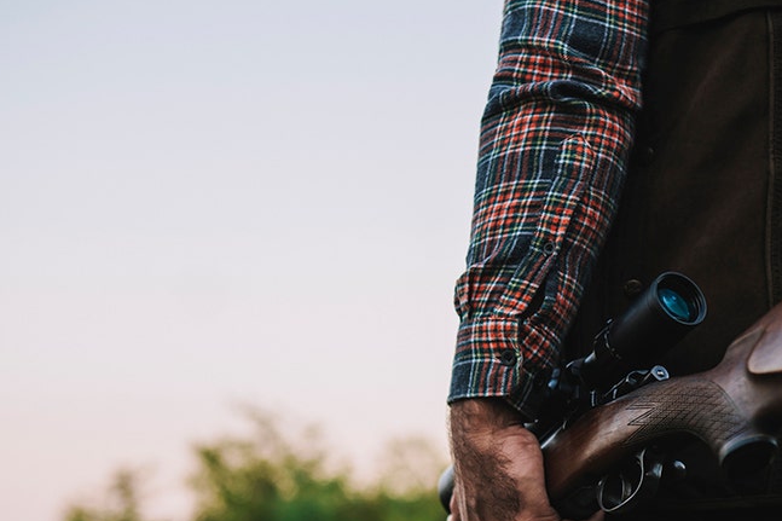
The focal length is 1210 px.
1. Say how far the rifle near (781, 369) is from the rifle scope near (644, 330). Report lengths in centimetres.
13.2
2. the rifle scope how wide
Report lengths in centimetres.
4.2
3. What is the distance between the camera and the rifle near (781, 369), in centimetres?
77.3
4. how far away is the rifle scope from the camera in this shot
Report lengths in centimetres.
87.5
